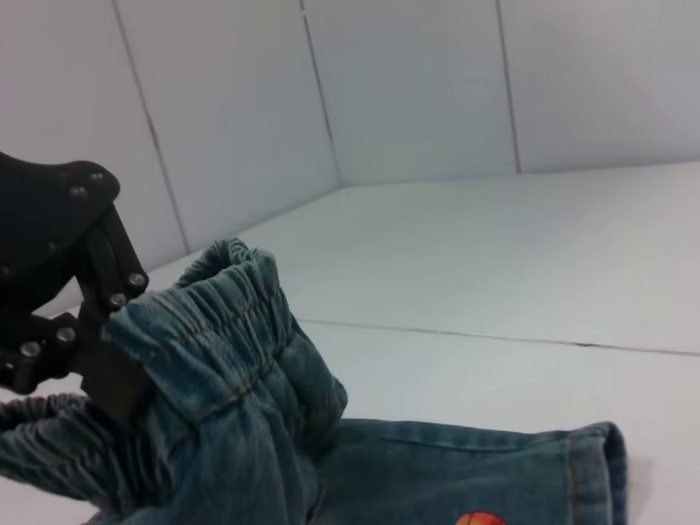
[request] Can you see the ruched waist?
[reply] Yep
